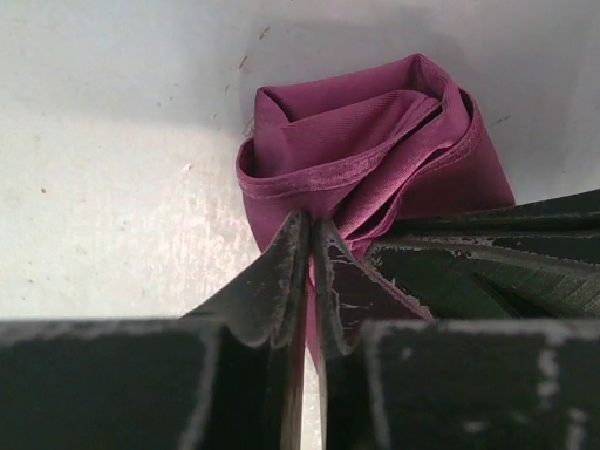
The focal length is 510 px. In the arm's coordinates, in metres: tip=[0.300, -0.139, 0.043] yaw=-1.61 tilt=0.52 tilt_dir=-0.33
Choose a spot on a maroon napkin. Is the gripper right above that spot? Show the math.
Maroon napkin: at (367, 151)
Going straight down, the gripper lands at: (296, 184)
Error right in the picture ~ 0.017 m
Error up in the picture ~ 0.023 m
Picture right, in the arm's axes = (cos(yaw), sin(yaw)) = (cos(-1.61), sin(-1.61)) = (-0.039, -0.999)
Picture up, in the arm's axes = (-sin(yaw), cos(yaw)) = (0.999, -0.039)
Move = error right * picture right + error up * picture up = 0.017 * (-0.039, -0.999) + 0.023 * (0.999, -0.039) = (0.022, -0.018) m
New position = tip + move = (0.300, -0.139) + (0.022, -0.018) = (0.322, -0.157) m
Length of the move = sqrt(0.022**2 + (-0.018)**2) = 0.028 m
Lined up (within 0.02 m)? 0.028 >= 0.02, so no
